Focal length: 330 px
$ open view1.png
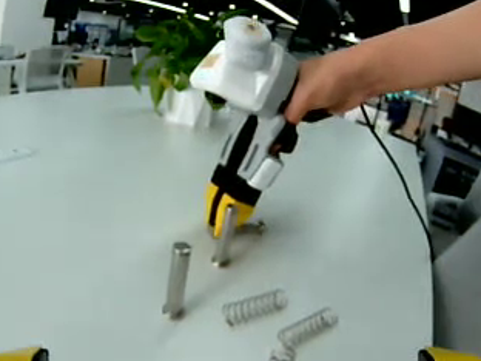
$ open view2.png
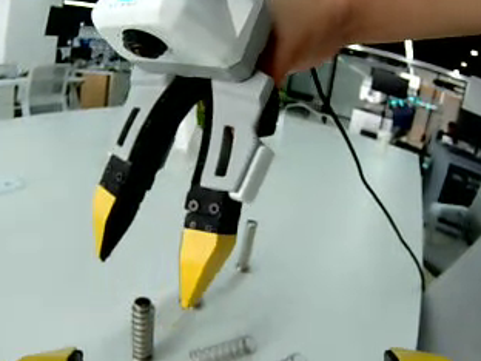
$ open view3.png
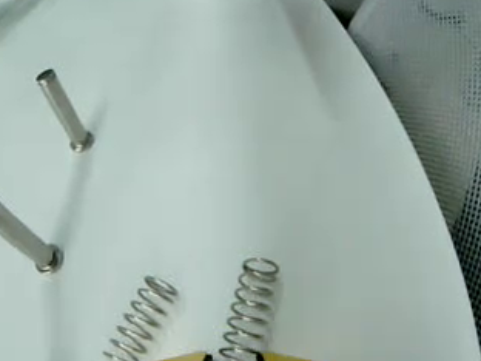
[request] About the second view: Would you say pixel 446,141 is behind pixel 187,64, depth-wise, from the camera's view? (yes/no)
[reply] Yes.
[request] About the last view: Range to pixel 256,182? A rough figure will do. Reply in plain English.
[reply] The image puts pixel 256,182 at a depth of 17 centimetres.
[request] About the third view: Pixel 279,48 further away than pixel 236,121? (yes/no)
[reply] Yes.
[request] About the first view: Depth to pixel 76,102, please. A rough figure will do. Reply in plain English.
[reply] The camera is separated from pixel 76,102 by 84 centimetres.
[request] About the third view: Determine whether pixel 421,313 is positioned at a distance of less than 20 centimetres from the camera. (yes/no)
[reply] Yes.
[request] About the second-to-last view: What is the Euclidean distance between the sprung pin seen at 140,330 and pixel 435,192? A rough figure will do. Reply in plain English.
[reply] The actual distance between the sprung pin seen at 140,330 and pixel 435,192 is close to 284 centimetres.
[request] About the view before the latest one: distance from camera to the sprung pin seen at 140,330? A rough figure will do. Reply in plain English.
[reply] The sprung pin seen at 140,330 sits 19 centimetres from the camera.
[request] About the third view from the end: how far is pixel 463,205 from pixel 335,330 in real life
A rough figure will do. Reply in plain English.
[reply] The distance from pixel 335,330 to pixel 463,205 is 155 centimetres.
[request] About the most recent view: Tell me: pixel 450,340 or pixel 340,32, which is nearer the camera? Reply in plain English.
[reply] The nearer to the camera, of pixel 450,340 and pixel 340,32, is pixel 450,340.
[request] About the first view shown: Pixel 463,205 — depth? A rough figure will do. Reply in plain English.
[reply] From the lens, pixel 463,205 is about 137 centimetres away.
